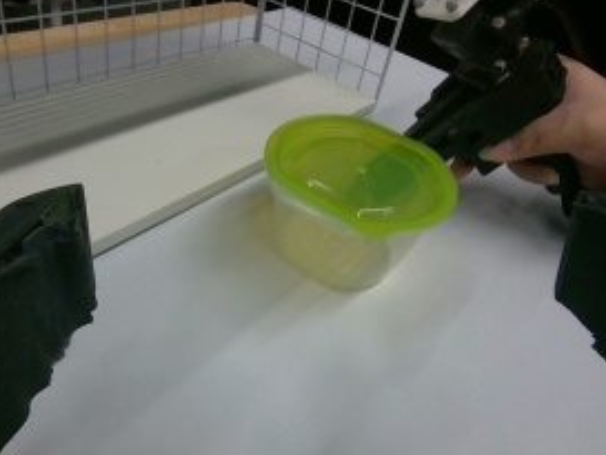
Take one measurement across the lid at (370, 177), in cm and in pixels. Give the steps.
Actual size ≈ 9.9 cm
Edge pixels: (276, 130), (444, 215)
Size in the image = √((444 − 276)² + (215 − 130)²) = 188 px
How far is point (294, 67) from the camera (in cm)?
46.9
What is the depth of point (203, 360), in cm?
21.7
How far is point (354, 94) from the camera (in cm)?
44.7
